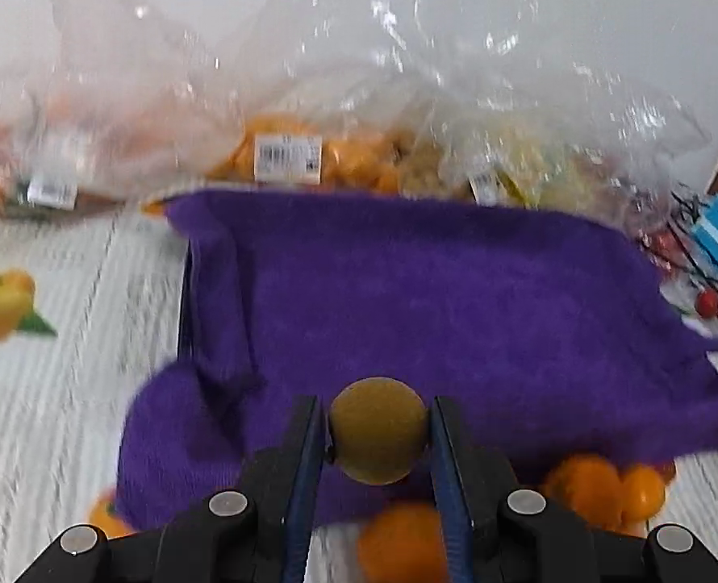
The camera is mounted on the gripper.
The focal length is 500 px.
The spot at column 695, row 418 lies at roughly 241 millimeters from the camera.
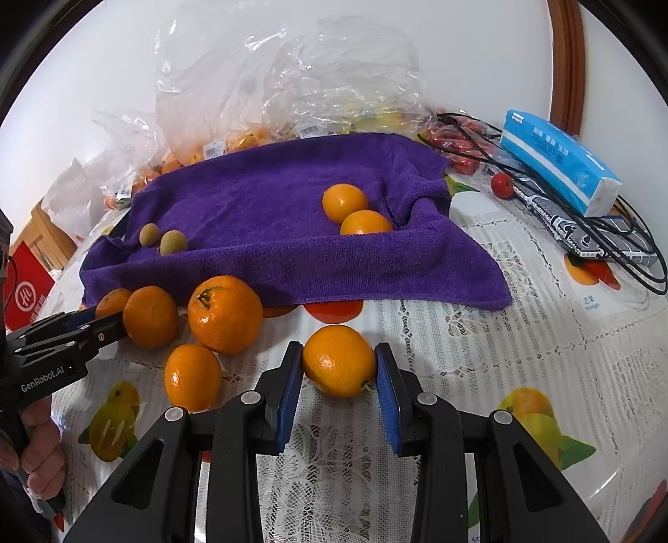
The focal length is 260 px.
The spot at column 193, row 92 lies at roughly 213 millimeters from the camera.
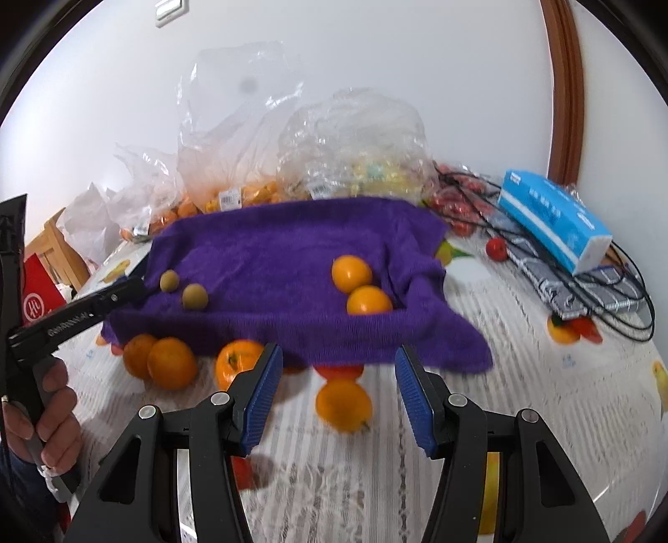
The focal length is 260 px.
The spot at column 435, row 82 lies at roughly 336 millimeters from the camera.
